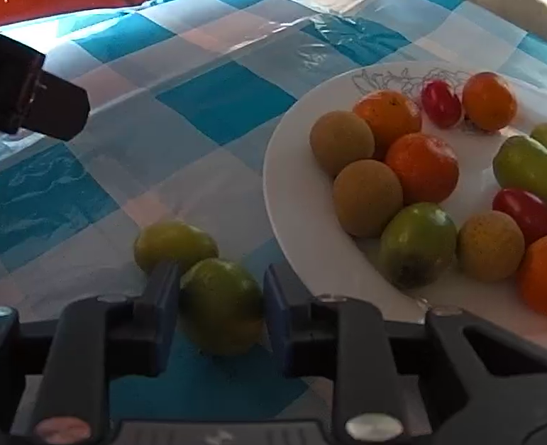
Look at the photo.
### What's the length of the vector from pixel (x=494, y=359) to pixel (x=89, y=346), in cm?
6.5 cm

### From pixel (x=51, y=29), how far is pixel (x=489, y=107), in cm?
28.2 cm

### which one closer to camera, pixel (x=89, y=346) or pixel (x=152, y=30)?
Pixel (x=89, y=346)

